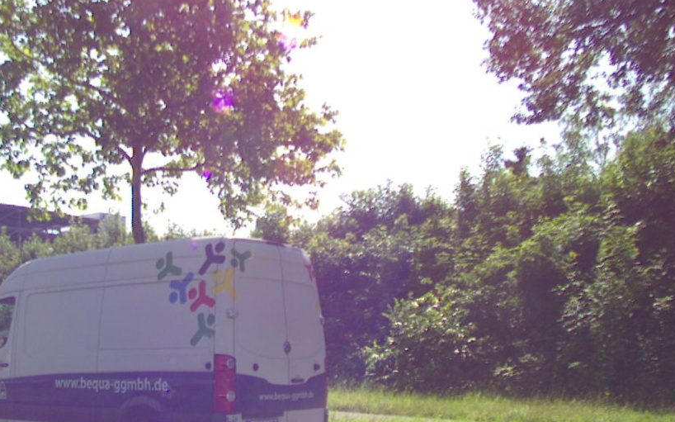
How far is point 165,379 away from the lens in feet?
27.0

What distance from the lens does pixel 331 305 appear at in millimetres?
7988

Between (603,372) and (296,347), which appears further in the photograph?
(603,372)

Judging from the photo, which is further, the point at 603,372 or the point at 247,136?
the point at 603,372

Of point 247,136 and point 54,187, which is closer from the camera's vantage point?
point 247,136

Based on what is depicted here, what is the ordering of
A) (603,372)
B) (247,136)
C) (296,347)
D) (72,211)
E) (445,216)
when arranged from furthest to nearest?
(445,216) > (603,372) > (72,211) > (247,136) > (296,347)

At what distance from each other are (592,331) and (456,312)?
364cm

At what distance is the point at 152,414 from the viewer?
824 centimetres

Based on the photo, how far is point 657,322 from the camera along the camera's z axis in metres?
21.5

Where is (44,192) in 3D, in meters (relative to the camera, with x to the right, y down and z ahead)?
(-6.04, -0.45, 16.43)

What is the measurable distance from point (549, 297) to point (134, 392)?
1774cm

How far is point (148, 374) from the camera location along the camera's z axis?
8.38 metres

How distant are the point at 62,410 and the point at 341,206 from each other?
22.4m

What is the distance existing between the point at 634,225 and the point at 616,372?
5414 mm

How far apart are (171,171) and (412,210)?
1677cm

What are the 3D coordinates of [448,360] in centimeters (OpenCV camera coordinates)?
(287, 388, 2265)

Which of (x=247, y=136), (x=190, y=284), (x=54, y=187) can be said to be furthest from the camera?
(x=54, y=187)

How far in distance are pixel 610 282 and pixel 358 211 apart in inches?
448

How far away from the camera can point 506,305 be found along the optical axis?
23.5 meters

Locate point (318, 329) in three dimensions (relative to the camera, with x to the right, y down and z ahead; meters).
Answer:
(-0.18, 1.08, 7.79)

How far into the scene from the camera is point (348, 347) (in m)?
8.12

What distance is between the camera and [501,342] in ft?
76.9

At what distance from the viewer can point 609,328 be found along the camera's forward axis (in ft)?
69.9
